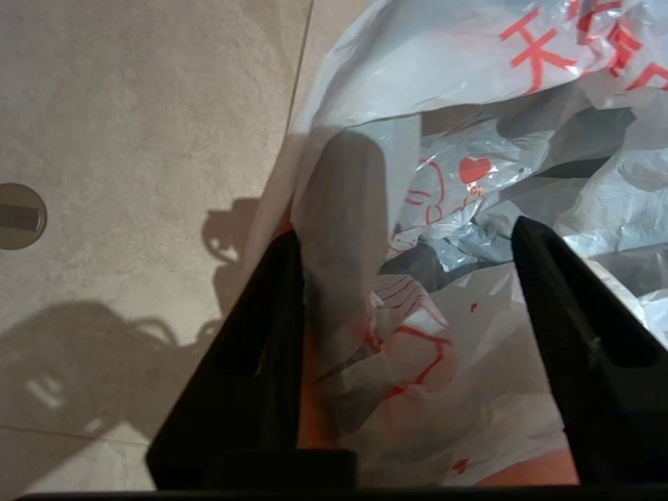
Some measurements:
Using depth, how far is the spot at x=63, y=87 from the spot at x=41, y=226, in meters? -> About 0.125 m.
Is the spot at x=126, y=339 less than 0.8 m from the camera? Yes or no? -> Yes
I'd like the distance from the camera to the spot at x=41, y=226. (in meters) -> It's roughly 0.421 m from the lens.
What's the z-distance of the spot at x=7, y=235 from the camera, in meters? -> Depth: 0.421 m.
